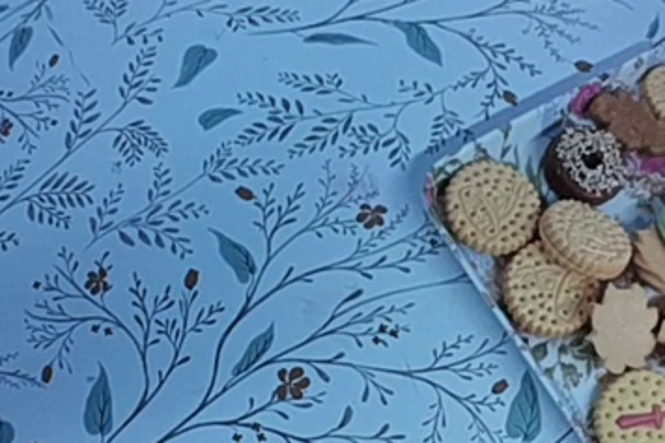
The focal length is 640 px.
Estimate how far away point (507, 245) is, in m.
0.30
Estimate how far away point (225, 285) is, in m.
0.29
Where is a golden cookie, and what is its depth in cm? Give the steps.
Location: (583, 238)
Edges: (540, 217), (627, 261)
Size in pixels = sqrt((627 - 540)^2 + (261 - 217)^2) = 97 px
Actual size ≈ 4.7 cm
Distance = focal length * actual size / size in pixels = 640 * 4.7 / 97 = 31.0 cm
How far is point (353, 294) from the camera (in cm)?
29.4
